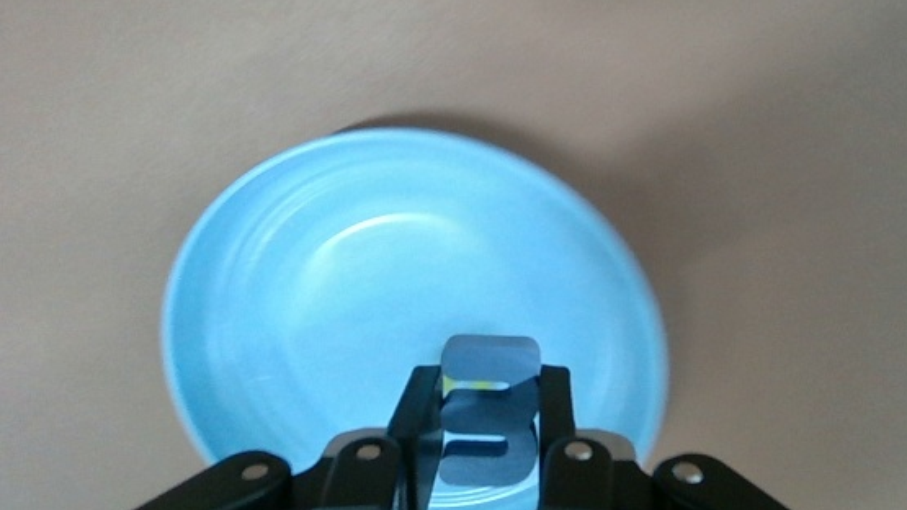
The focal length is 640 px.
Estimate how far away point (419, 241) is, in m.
0.256
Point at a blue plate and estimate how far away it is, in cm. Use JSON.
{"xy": [371, 244], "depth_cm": 25.8}
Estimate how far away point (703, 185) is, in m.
0.247
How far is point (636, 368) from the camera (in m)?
0.248
